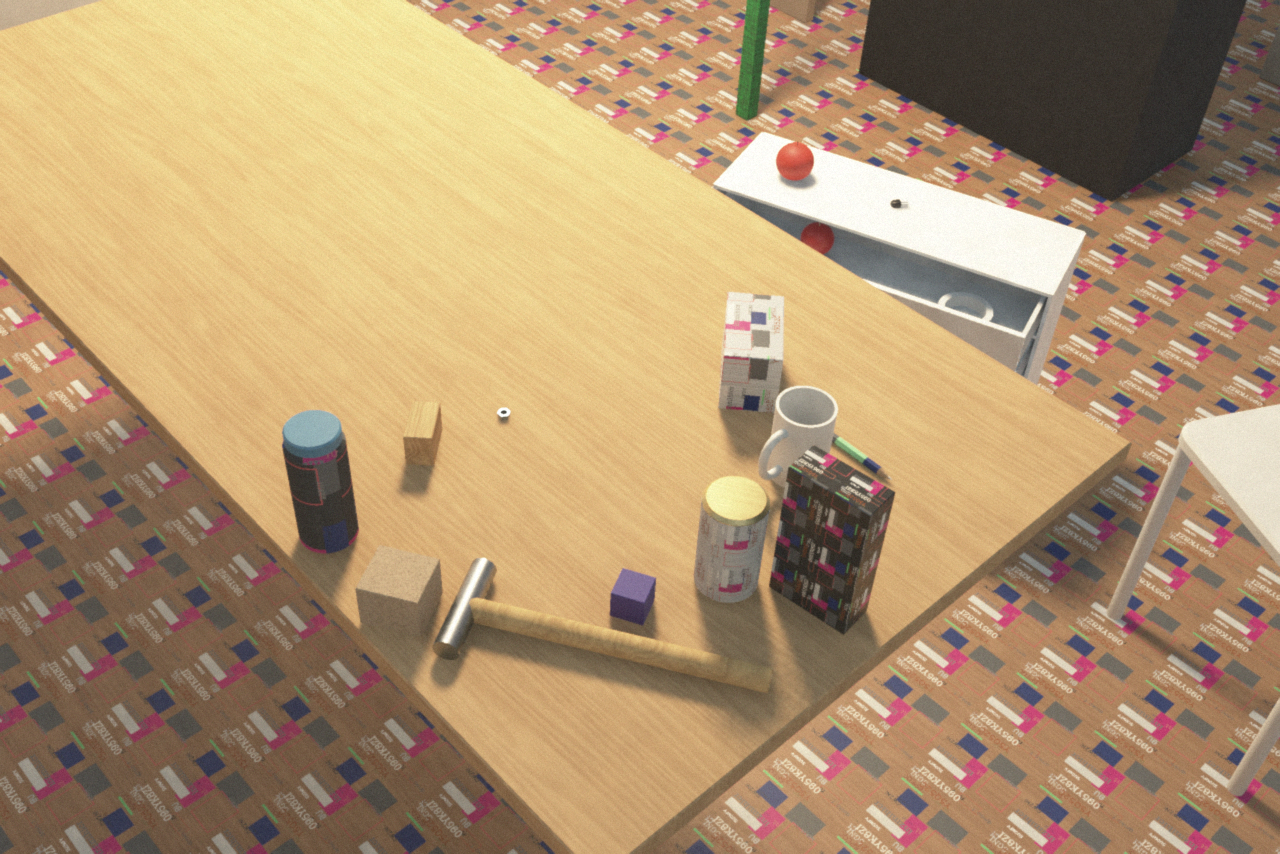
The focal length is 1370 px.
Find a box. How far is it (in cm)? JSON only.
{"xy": [830, 538], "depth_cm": 128.7}
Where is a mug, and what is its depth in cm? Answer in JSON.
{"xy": [796, 435], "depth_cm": 144.1}
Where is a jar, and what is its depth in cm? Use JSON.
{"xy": [320, 481], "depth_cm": 132.2}
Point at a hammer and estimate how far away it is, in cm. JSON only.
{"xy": [582, 636], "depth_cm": 130.7}
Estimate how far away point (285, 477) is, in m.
1.48
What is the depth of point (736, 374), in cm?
154.9
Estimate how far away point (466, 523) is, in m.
1.44
